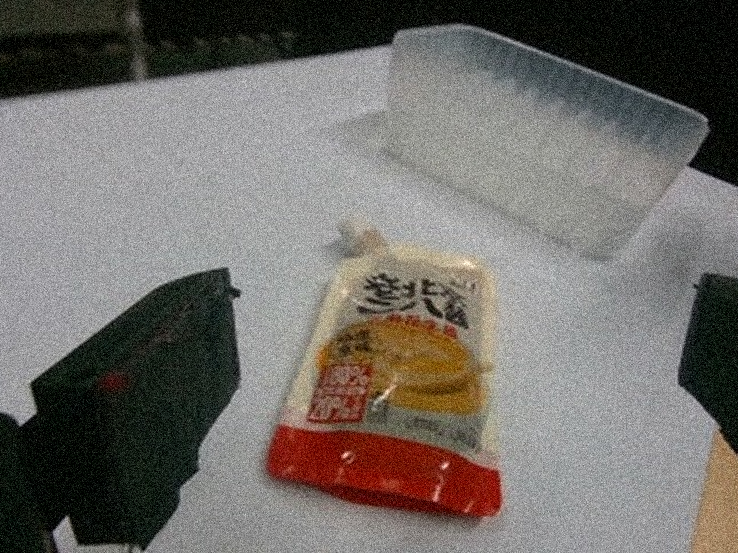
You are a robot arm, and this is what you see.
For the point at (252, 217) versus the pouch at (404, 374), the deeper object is the point at (252, 217).
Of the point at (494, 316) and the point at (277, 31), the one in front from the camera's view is the point at (494, 316).
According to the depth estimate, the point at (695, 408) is 0.256 m from the camera.
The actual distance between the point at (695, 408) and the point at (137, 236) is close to 0.323 m.
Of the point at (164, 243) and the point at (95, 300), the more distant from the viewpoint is the point at (164, 243).
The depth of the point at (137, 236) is 0.293 m.
